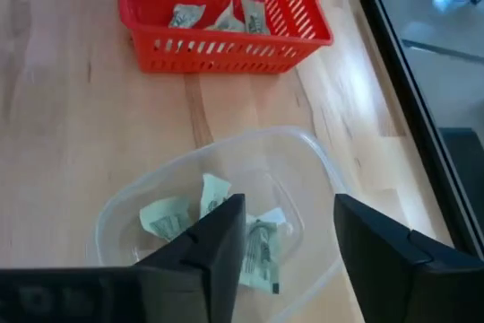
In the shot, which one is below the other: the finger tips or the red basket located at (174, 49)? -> the finger tips
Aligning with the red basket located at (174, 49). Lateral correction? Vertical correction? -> 0.072 meters left and 0.056 meters up
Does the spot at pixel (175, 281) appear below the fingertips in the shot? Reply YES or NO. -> YES
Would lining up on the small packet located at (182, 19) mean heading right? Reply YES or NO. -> NO
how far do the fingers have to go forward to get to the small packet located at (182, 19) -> 0.155 meters
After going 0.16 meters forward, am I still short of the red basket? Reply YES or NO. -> NO
